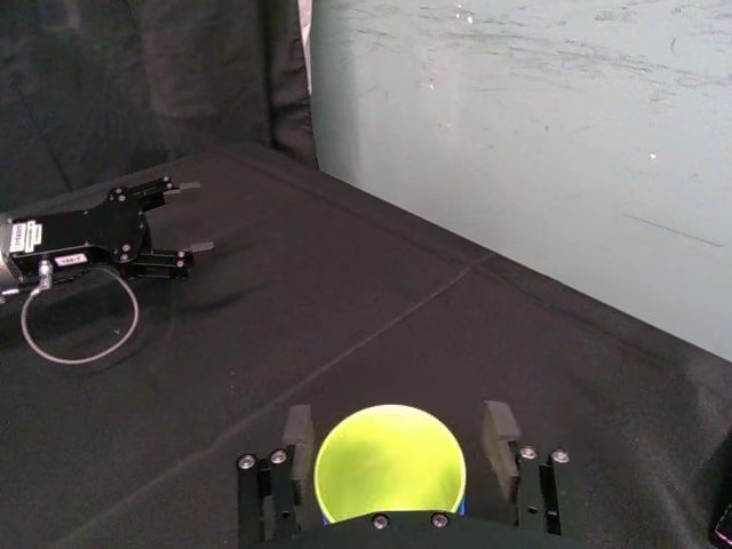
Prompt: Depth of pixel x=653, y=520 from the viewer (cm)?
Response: 26.2 cm

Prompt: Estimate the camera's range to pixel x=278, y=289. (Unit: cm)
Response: 47.0 cm

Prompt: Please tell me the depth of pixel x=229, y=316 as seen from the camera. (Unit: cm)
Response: 44.2 cm

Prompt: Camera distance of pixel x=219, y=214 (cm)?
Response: 61.6 cm

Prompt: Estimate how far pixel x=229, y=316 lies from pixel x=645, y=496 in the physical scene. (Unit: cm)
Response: 36.4 cm

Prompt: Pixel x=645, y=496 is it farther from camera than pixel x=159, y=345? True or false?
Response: False

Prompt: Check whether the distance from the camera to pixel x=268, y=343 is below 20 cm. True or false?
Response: False

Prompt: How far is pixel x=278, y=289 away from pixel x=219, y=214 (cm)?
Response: 21.0 cm

